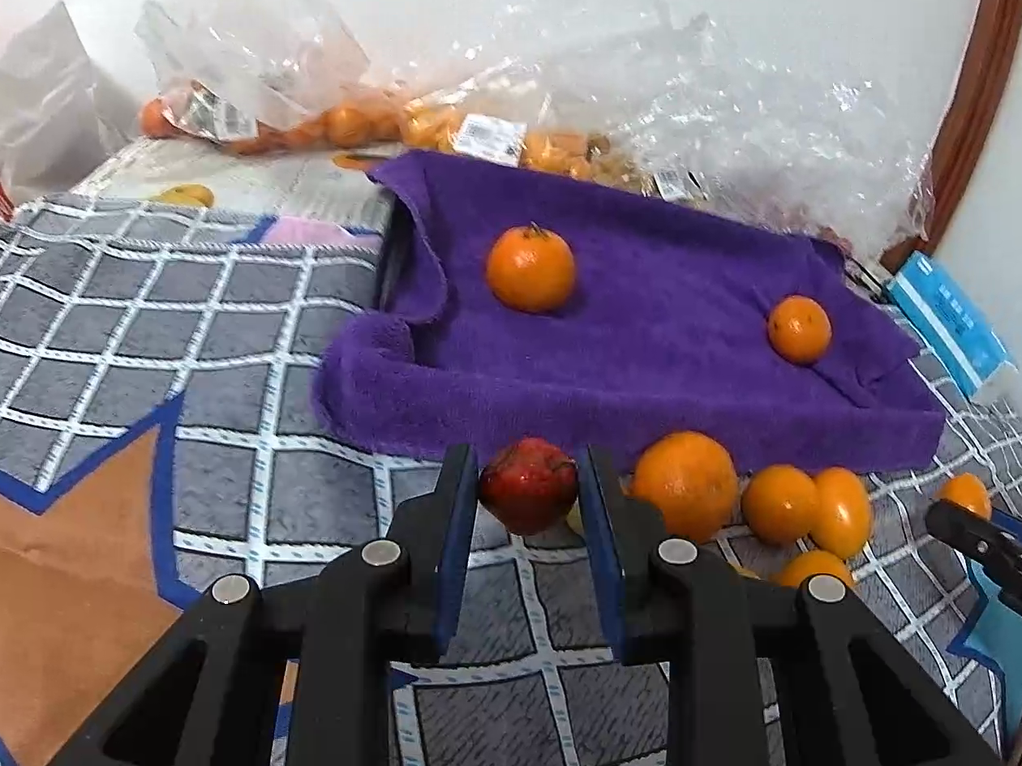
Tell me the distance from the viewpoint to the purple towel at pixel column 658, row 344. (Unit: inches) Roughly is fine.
Depth: 10 inches.
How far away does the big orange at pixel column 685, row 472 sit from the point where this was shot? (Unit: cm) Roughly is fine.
That's 16 centimetres.
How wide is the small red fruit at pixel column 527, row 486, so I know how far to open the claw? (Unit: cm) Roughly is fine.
Something like 2 centimetres.
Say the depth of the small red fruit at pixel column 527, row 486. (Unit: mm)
Depth: 112 millimetres.
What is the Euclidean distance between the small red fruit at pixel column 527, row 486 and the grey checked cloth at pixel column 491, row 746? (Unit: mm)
Around 73 millimetres.
